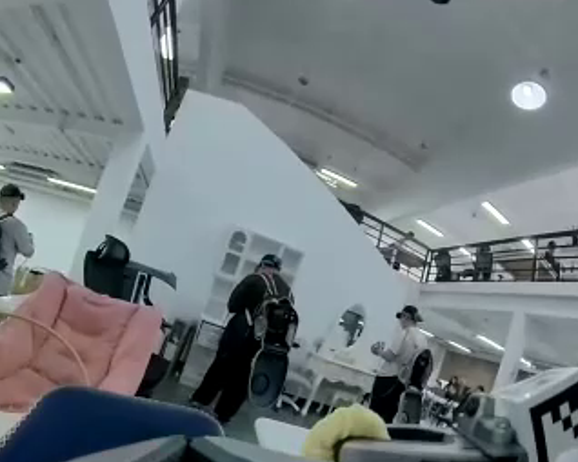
Give me the depth of the pink-cushioned chair seen at column 57, row 350. Measure in m. Just the number. -> 0.84
Need to know the nearer one: point column 222, row 270 or point column 179, row 421. -> point column 179, row 421
Is it more than 3 m from the camera to point column 142, row 291? Answer yes or no. -> No
Taking depth into account, what's the distance between the pink-cushioned chair seen at column 57, row 350 and point column 318, row 386? Measure in m. Just the number. -> 3.20
If I drew a straight line from point column 353, row 271 to point column 104, row 224, how long would it be? Measure in m. Just the number. -> 3.32
What distance separates point column 104, row 224 from the camera? Measure in m. Just the number. -> 2.20
